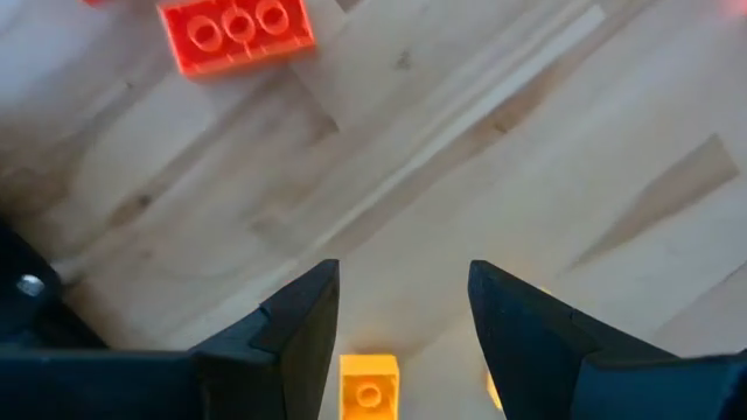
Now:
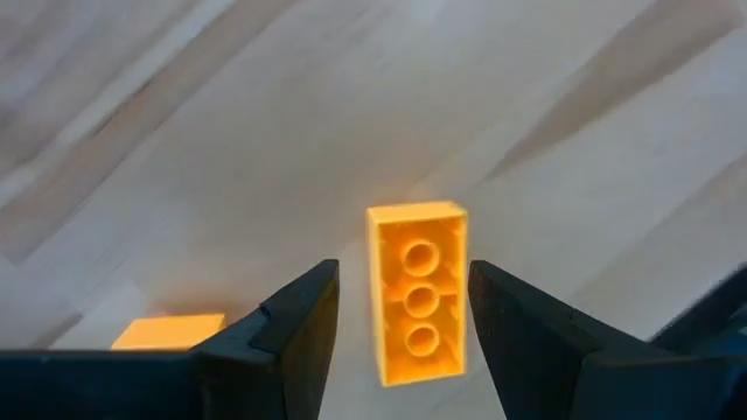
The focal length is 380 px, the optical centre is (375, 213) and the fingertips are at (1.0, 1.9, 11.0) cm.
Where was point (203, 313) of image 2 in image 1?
[380, 353]
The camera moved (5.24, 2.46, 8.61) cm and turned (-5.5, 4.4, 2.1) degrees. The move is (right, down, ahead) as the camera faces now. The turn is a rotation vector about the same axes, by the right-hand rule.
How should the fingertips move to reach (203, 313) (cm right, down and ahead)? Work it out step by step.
Same point in image 1: (380, 353)
Lens distortion: small
Without the rotation = (380, 353) rotated by (5.5, -4.4, -2.1) degrees = (355, 313)
Parallax in x = 355 - 203 = 152 px
Pixels from centre = 355 - 375 = -20 px
Depth = (focal length * move right - pixels from centre * move ahead) / parallax = (380 * 5.24 - (-20) * 8.61) / 152 = (1991.2 - (-172.2)) / 152 = 2163.4 / 152 = 14.2 cm
Right of the camera = (x - centre x) * depth / focal length = (203 - 375) * 14.2 / 380 = -6.4 cm
Down from the camera = (y - centre y) * depth / focal length = (313 - 213) * 14.2 / 380 = 3.7 cm
From the fingertips = (right, down, depth) - fingertips = (-6.4, 3.7, 14.2) - (1.0, 1.9, 11.0) = (-7.4, 1.8, 3.2) cm
Would closing now pinch that exact spot? no
